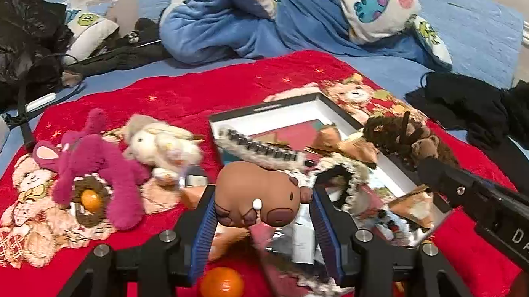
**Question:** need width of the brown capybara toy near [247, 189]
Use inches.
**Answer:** 1.0 in

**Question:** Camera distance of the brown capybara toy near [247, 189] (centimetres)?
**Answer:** 10.4 cm

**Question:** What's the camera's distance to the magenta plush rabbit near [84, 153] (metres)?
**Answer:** 0.251 m

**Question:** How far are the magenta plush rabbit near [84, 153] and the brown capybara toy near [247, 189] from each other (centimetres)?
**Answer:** 28.2 cm

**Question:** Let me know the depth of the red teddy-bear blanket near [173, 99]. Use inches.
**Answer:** 19.7 in

